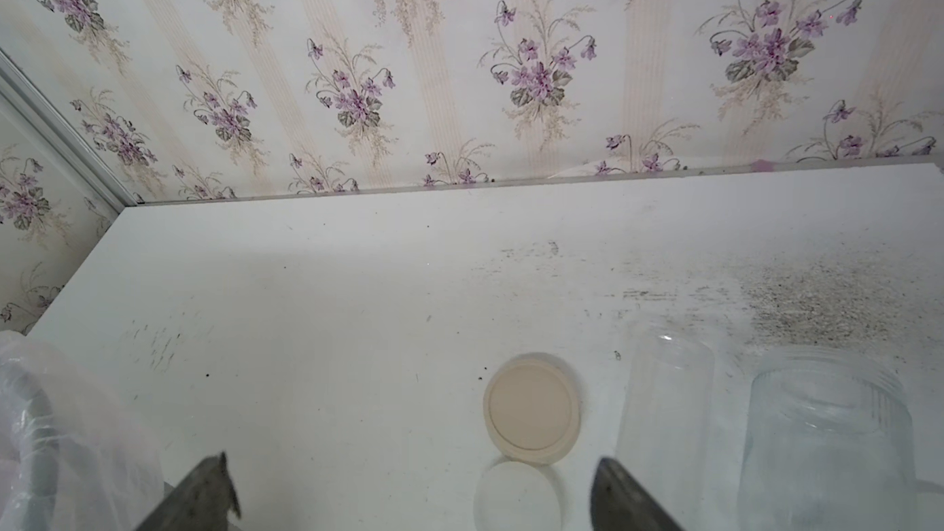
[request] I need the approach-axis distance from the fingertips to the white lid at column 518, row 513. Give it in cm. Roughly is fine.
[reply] 16 cm
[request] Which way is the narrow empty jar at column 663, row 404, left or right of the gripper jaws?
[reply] Right
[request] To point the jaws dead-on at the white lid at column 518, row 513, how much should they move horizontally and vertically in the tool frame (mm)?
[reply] 85 mm to the right; 259 mm down
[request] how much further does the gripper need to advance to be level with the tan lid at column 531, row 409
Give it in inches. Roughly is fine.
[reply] 9 in
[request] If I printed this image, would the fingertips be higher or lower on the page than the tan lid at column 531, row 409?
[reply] Lower
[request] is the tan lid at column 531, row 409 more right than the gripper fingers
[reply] Yes
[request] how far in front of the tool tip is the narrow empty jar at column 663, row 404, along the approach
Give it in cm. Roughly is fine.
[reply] 21 cm
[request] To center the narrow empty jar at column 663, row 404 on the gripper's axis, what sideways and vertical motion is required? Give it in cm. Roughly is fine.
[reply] 21 cm to the right; 20 cm down
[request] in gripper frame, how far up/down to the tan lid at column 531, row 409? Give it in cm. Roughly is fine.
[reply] 22 cm down
